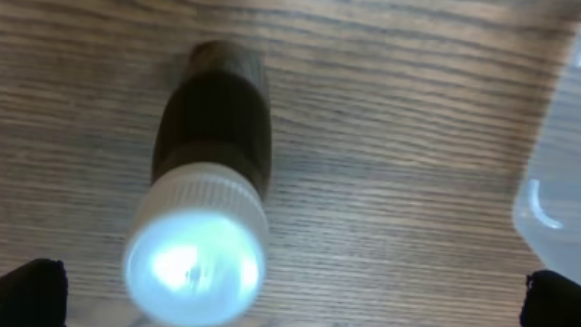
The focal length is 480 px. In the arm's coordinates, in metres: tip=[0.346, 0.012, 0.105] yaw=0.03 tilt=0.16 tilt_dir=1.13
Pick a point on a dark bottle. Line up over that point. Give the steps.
Dark bottle: at (194, 258)
Where the gripper would land: (272, 115)
Offset right in the image ≈ -0.019 m
Offset up in the image ≈ 0.007 m, ignoring height (the point only appears below the landing spot because of the viewpoint)
Image right, in the arm's axes = (cos(yaw), sin(yaw)) = (cos(0.03), sin(0.03)) = (1.000, 0.030)
Image up, in the arm's axes = (-sin(yaw), cos(yaw)) = (-0.030, 1.000)
Move = offset right · image right + offset up · image up = -0.019 · (1.000, 0.030) + 0.007 · (-0.030, 1.000) = (-0.019, 0.006) m
Goal = tip + move = (0.346, 0.012) + (-0.019, 0.006) = (0.327, 0.018) m
Distance to move = √((-0.019)² + 0.006²) = 0.01992 m
Lined up to begin with (within 0.02 m)? 0.01992 < 0.02, so yes
